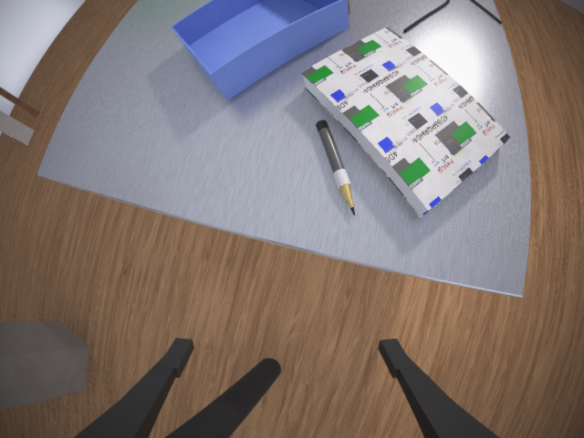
Input: Estimate depth: the bin at (250,25). Use m. A rough figure will do. Number only.
Output: 0.43
Input: Give the depth of the spot at pixel (275,432) relative to the camera. Use m. A rough figure will do. Number only.
Output: 0.88
Input: quick q: the book at (406,115) under 0.6 m from the cam?
Output: yes
